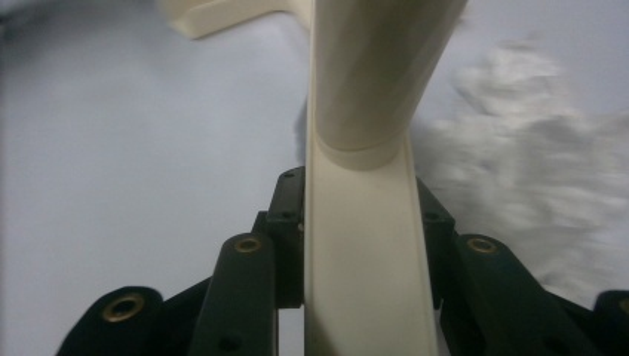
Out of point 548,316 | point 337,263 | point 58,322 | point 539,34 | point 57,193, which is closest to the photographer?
point 548,316

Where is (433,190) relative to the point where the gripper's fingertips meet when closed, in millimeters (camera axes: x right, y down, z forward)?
(53, 0, 54)

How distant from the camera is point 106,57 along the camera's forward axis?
23.2 cm

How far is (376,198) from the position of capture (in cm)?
8.1

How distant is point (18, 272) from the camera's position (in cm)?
16.7

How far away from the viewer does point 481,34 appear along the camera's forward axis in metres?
0.21

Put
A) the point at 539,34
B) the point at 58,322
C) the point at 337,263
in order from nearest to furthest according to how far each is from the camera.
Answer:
the point at 337,263 → the point at 58,322 → the point at 539,34

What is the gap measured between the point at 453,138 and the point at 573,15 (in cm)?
13.2

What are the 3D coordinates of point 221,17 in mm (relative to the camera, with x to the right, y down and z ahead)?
(-65, -113, 225)

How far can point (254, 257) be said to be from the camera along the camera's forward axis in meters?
0.07

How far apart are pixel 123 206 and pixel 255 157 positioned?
0.255 ft

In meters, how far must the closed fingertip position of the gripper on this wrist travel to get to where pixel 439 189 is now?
0.08

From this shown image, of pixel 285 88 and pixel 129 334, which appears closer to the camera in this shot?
pixel 129 334

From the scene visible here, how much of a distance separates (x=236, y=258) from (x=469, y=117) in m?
0.17

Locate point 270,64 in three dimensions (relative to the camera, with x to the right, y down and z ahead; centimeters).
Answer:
(-2.9, -7.6, 21.5)

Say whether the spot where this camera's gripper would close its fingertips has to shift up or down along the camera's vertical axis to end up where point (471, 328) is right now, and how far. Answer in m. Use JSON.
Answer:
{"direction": "down", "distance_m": 0.022}

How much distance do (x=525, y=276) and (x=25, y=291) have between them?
0.22m

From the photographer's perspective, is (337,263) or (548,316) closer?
(548,316)

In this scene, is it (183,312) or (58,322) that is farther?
(58,322)

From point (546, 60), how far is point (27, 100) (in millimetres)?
343

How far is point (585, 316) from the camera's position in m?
0.06

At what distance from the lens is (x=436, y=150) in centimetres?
17.7

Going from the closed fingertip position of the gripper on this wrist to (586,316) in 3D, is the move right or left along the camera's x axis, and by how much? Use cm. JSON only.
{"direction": "right", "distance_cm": 4.3}

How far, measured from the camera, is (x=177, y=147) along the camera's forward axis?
192 mm

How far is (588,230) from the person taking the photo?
15.2 centimetres

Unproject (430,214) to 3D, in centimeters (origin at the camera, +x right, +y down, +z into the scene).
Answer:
(3.1, 1.0, 8.4)

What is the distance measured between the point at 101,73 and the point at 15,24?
0.350 ft
